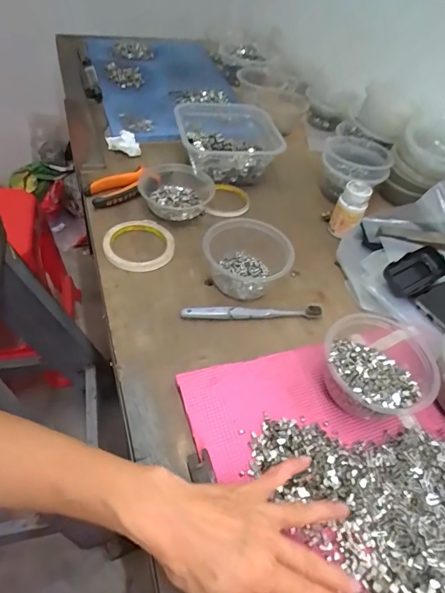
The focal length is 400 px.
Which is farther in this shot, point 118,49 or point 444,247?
point 118,49

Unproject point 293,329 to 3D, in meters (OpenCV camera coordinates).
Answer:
(0.091, 0.043, 0.511)

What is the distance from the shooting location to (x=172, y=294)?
20.44 inches

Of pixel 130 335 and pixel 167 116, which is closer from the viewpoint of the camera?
pixel 130 335

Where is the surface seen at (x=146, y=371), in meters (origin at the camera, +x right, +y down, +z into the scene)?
(-0.084, 0.083, 0.441)

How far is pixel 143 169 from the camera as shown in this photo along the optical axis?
637mm

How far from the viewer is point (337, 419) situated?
42.0 cm

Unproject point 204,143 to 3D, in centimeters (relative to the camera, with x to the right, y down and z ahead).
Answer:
(-3.3, -27.6, 72.0)

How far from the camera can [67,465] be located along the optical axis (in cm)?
30.5

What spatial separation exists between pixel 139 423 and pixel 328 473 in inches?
7.39

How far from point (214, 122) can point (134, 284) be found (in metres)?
0.40

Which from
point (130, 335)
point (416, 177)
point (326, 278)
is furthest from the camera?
point (416, 177)

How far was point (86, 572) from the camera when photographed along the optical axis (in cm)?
88.0

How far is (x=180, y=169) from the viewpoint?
65.6cm

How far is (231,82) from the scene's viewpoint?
947 mm

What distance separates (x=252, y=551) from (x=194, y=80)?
1.05m

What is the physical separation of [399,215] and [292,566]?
21.22 inches

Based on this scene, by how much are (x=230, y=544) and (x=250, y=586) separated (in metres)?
0.03

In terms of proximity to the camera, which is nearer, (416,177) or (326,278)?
(326,278)

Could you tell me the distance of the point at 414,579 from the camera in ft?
1.07

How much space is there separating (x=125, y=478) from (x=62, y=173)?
1442 mm

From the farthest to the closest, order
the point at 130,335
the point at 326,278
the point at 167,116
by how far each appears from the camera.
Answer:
1. the point at 167,116
2. the point at 326,278
3. the point at 130,335

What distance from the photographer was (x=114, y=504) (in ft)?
0.95
